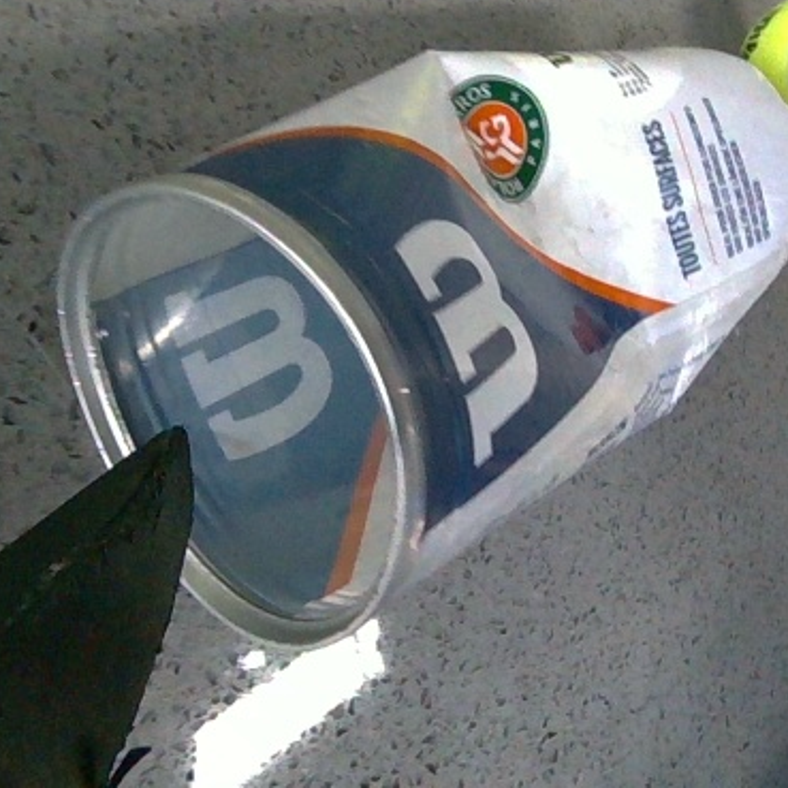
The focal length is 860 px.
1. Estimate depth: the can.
122 mm
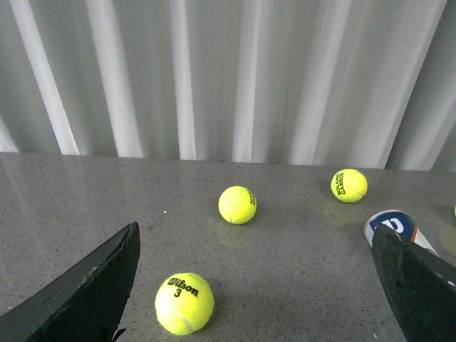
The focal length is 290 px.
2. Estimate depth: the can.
378 mm
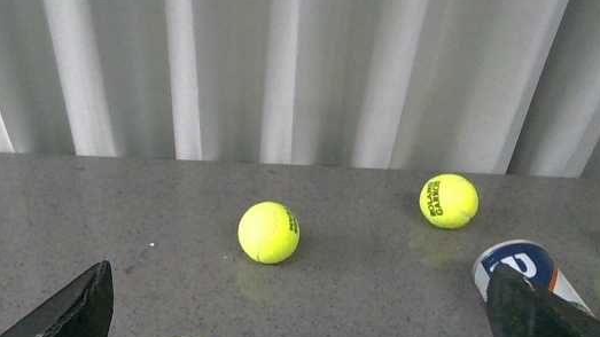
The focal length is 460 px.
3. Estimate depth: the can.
380 mm
